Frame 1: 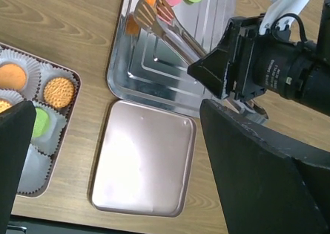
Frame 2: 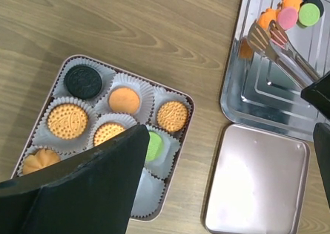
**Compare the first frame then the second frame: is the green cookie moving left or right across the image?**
Right.

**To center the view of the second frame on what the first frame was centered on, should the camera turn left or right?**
Right.

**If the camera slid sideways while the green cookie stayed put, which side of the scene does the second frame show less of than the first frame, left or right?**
Right.

